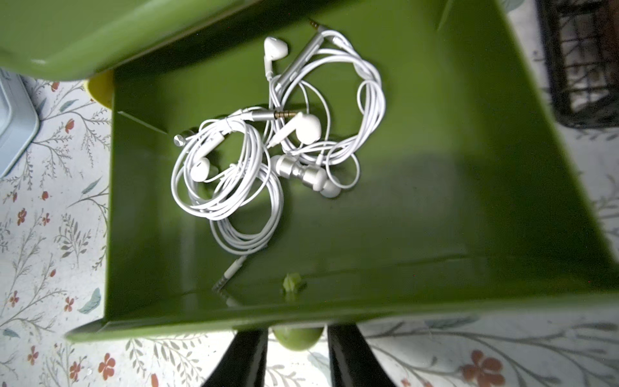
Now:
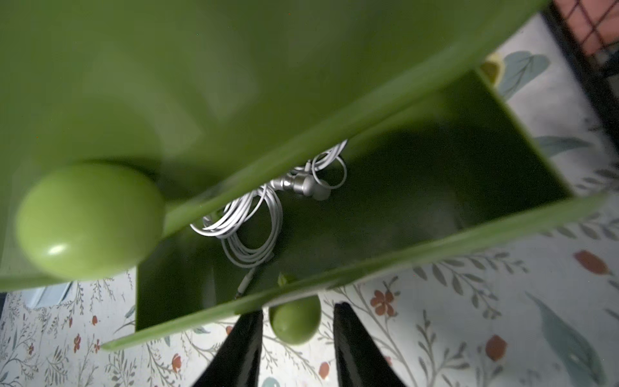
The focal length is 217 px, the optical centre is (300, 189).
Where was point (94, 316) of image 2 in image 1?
[44, 192]
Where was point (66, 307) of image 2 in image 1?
[10, 182]
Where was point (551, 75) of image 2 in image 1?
[519, 13]
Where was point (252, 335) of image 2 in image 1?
on the gripper
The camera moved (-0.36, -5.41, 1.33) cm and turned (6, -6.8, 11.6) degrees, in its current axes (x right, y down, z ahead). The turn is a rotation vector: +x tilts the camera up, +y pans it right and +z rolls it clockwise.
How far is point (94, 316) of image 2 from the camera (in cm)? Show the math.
Match in image 1: (44, 192)
Lens distortion: small, but non-square pixels can throw off triangulation
Depth ~ 24.7 cm
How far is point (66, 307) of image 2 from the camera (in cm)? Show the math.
Match in image 1: (10, 182)
Lens distortion: small, but non-square pixels can throw off triangulation
Depth ~ 27.9 cm
